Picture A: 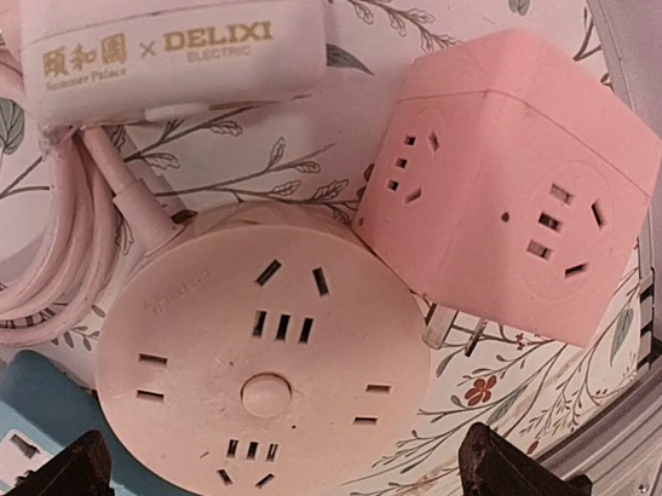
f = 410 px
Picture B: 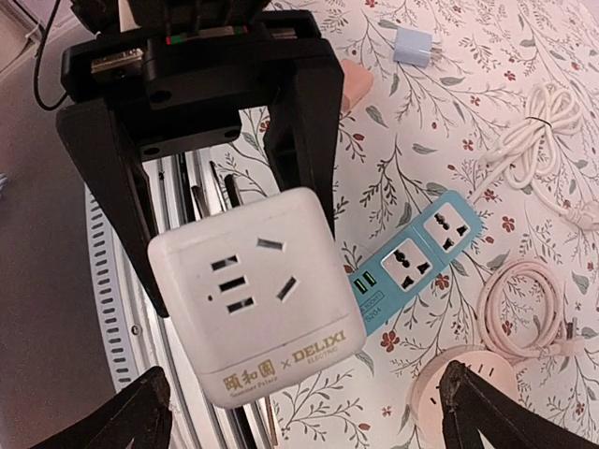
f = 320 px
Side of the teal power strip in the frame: right.
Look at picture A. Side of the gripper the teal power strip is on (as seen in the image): left
